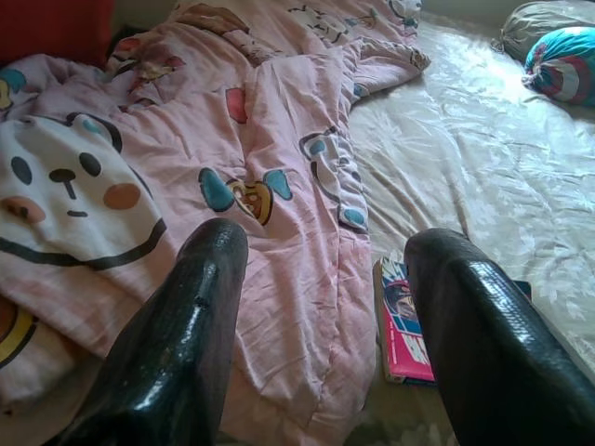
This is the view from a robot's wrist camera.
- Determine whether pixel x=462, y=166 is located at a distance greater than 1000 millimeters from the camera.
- No
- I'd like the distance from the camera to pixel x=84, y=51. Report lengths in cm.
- About 63.9 centimeters
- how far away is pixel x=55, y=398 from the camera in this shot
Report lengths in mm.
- About 309 millimeters
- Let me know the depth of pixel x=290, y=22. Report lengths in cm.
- About 92.5 centimeters
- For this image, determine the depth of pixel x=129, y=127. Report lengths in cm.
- About 43.0 centimeters
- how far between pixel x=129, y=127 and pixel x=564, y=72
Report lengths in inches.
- About 44.3 inches
